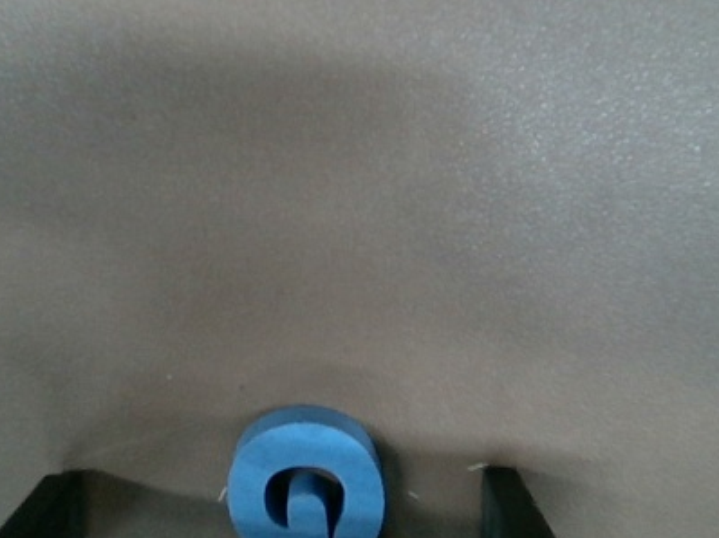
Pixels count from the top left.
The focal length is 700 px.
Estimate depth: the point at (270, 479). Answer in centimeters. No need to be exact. 14 centimeters
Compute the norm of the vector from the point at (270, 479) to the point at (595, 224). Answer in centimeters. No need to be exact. 8 centimeters
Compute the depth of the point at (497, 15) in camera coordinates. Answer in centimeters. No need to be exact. 13 centimeters
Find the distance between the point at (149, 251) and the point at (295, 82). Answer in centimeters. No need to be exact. 4 centimeters
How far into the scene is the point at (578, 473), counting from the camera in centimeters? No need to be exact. 15 centimeters
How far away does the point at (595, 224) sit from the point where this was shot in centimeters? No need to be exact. 14 centimeters
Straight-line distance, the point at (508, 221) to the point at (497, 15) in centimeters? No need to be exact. 4 centimeters
